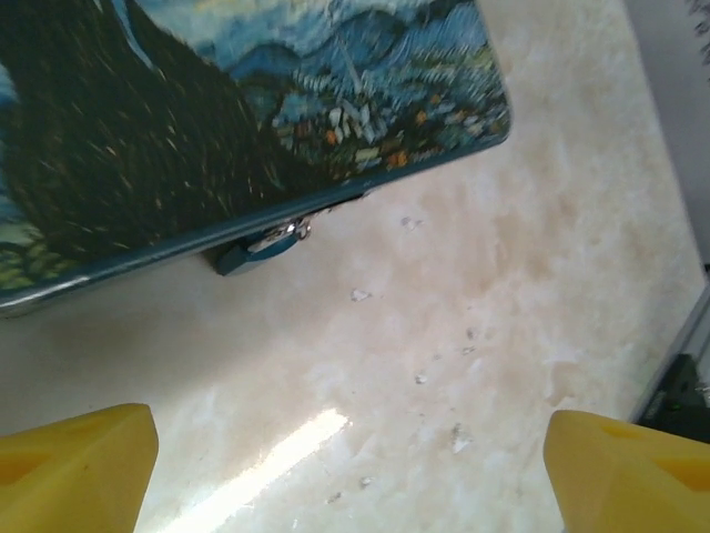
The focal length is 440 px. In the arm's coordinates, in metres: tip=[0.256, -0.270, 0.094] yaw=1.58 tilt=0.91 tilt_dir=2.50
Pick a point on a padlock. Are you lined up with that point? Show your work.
Padlock: at (261, 248)
Going straight down, the gripper lands at: (213, 404)
Gap right in the picture ~ -0.001 m
Gap up in the picture ~ 0.051 m
Picture right, in the arm's axes = (cos(yaw), sin(yaw)) = (cos(1.58), sin(1.58)) = (-0.009, 1.000)
Picture up, in the arm's axes = (-sin(yaw), cos(yaw)) = (-1.000, -0.009)
Move = gap right * picture right + gap up * picture up = -0.001 * (-0.009, 1.000) + 0.051 * (-1.000, -0.009) = (-0.051, -0.001) m
New position = tip + move = (0.256, -0.270) + (-0.051, -0.001) = (0.205, -0.271) m
Distance to move = sqrt((-0.051)**2 + (-0.001)**2) = 0.051 m
Lined up (within 0.02 m)? 0.051 >= 0.02, so no
